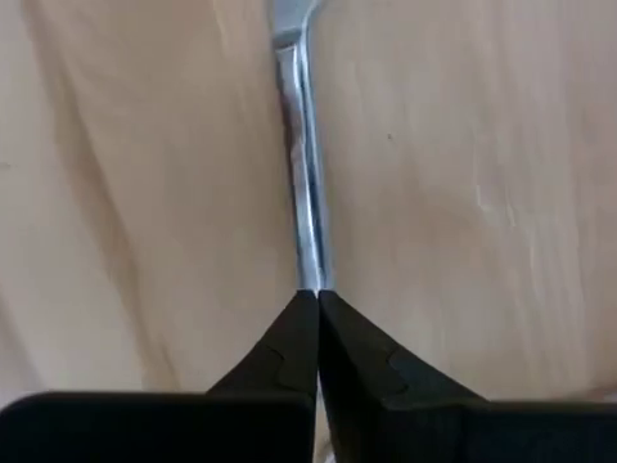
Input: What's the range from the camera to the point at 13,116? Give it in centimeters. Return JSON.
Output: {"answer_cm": 11.3}
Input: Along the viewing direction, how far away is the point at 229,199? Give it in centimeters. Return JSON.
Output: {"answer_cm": 12.4}
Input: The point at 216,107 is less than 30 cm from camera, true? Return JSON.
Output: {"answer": true}
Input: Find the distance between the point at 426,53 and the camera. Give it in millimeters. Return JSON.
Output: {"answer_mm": 118}
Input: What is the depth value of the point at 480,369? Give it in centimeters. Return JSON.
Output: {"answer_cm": 14.5}
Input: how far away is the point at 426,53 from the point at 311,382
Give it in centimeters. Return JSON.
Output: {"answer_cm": 9.7}
